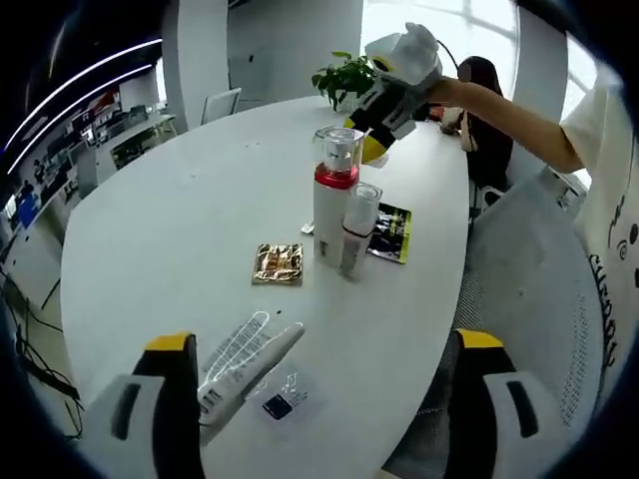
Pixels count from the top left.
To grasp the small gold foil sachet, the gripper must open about 6.3 cm.
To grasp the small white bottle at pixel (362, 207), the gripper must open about 2.9 cm.
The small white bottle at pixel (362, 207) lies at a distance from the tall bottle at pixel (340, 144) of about 5.8 cm.
